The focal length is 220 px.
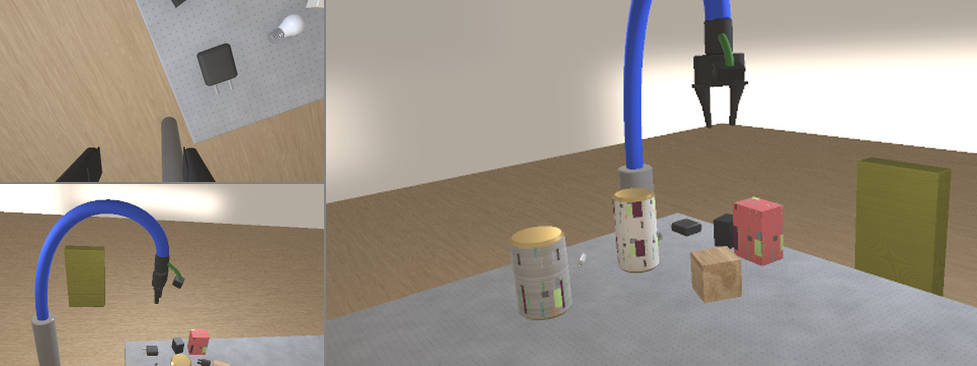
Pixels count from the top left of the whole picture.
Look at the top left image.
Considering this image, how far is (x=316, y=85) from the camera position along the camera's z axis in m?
0.288

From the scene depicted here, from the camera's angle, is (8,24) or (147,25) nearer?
(147,25)

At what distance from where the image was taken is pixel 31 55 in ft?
3.527

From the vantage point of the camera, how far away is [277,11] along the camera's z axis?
261 mm

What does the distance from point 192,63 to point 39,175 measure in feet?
4.541

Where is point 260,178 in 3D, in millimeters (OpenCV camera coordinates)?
(605, 537, 1308)

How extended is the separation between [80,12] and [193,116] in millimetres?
929

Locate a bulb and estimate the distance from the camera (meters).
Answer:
(287,28), 0.247 meters

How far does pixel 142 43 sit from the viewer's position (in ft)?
3.490

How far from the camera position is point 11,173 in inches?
50.26

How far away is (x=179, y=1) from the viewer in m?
0.212

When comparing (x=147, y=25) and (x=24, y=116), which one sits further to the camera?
(x=24, y=116)

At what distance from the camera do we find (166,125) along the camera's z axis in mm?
1094

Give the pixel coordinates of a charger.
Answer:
(217, 65)

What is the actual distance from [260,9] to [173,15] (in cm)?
10.5

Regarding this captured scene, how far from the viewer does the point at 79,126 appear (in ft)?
3.906

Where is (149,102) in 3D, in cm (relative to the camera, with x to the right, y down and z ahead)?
(-6.5, 6.5, 115.5)

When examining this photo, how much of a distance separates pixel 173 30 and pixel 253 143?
1165 millimetres
